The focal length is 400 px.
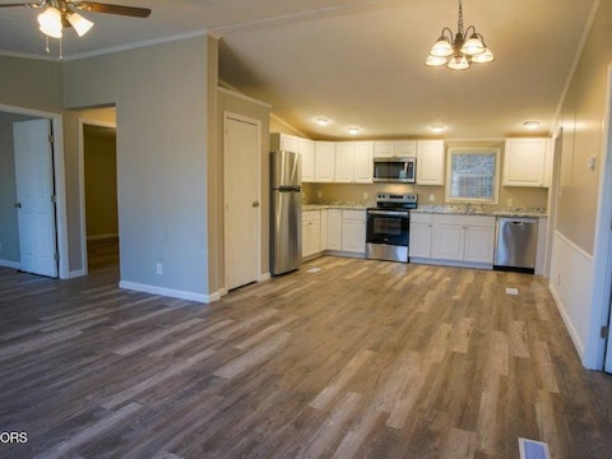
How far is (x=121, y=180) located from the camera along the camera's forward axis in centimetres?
483

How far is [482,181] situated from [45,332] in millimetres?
6352

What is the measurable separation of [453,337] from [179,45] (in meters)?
3.92

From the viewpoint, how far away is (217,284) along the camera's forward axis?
14.7 ft

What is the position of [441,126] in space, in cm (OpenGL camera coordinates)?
(217, 163, -631)

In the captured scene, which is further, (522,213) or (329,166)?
(329,166)

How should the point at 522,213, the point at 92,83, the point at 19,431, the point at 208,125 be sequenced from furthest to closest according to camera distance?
the point at 522,213 → the point at 92,83 → the point at 208,125 → the point at 19,431

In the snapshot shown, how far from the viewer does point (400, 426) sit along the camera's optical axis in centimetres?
211

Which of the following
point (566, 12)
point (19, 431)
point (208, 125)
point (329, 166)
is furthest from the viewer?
point (329, 166)

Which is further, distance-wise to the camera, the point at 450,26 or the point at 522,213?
the point at 522,213

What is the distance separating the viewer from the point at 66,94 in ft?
17.2

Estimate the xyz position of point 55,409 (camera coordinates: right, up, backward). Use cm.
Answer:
(-138, -100, -235)

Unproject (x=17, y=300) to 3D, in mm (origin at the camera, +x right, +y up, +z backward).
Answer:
(-3023, -745, -4498)

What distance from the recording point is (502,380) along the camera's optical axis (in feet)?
8.46

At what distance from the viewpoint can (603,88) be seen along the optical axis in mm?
2761

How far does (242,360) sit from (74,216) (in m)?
3.83

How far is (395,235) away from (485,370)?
410 centimetres

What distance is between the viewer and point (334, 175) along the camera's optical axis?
24.6 feet

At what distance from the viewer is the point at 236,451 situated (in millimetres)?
1941

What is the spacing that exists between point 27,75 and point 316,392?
195 inches

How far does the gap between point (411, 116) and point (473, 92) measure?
1.22 m

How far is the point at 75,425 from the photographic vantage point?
7.20ft
